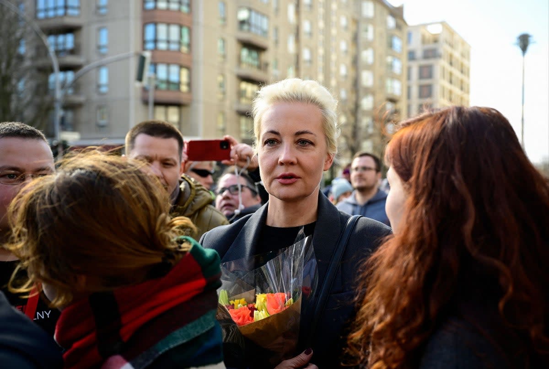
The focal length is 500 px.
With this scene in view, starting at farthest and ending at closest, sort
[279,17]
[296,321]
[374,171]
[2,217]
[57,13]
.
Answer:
[279,17] > [57,13] > [374,171] > [2,217] > [296,321]

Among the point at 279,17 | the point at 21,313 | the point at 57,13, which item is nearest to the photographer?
the point at 21,313

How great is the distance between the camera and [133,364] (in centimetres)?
144

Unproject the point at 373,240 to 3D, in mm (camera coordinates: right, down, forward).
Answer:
(499, 281, 2531)

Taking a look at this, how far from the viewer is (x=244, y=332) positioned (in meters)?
1.98

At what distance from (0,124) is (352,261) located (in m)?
2.06

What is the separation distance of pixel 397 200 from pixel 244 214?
142 inches

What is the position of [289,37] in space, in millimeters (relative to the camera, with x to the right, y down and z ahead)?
(1293, -12426, 42375)

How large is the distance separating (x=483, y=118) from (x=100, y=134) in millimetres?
33757

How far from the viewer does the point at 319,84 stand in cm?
295

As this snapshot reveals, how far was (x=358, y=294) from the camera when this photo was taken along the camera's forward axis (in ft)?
7.36

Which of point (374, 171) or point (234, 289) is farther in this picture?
point (374, 171)

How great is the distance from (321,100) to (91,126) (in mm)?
32820

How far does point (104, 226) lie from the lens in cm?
153

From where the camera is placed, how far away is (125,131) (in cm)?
3322

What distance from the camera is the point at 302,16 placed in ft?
144

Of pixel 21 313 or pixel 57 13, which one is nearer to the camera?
pixel 21 313

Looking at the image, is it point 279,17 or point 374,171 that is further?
point 279,17

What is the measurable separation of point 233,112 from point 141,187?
3540 cm

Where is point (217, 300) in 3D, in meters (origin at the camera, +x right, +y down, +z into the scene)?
(-0.19, 0.38, 1.65)

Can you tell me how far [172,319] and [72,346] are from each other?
31 centimetres

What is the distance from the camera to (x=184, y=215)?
12.8 ft

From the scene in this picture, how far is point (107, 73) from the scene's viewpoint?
32906 millimetres
